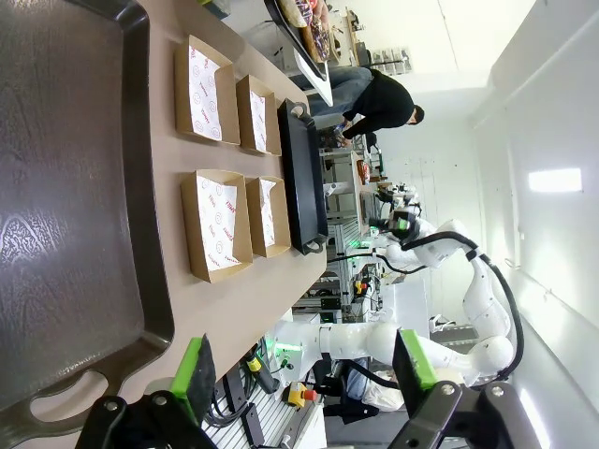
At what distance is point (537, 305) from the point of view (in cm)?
303.2

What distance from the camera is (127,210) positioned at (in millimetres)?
319

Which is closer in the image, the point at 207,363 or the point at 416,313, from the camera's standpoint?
the point at 207,363

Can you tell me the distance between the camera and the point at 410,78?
14.611 feet

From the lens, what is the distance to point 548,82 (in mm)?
2415

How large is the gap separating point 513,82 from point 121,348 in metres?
4.363

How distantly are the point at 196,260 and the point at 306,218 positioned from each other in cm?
51.7

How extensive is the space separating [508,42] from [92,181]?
4.511 meters

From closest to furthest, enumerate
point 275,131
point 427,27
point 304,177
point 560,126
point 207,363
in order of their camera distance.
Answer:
point 207,363 < point 275,131 < point 304,177 < point 560,126 < point 427,27

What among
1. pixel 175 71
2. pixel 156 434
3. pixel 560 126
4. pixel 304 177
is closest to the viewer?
pixel 156 434

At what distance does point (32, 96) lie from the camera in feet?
0.666

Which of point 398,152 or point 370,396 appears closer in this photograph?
point 370,396

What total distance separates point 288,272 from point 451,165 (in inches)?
180.84

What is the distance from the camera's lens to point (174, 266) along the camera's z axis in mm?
391

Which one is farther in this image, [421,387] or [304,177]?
[304,177]

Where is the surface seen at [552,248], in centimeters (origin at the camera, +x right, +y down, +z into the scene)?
(254.6, 19.4, 273.1)

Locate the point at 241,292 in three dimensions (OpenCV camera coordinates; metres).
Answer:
(-0.095, 0.103, 0.541)

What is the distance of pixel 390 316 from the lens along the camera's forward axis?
2784 mm

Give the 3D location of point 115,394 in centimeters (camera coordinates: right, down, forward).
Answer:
(-16.2, 14.6, 24.4)

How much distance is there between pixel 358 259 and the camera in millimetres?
2676

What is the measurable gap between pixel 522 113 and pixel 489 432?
4.152 metres

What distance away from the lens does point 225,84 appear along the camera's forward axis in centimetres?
51.0

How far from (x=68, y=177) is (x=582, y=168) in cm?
323.0
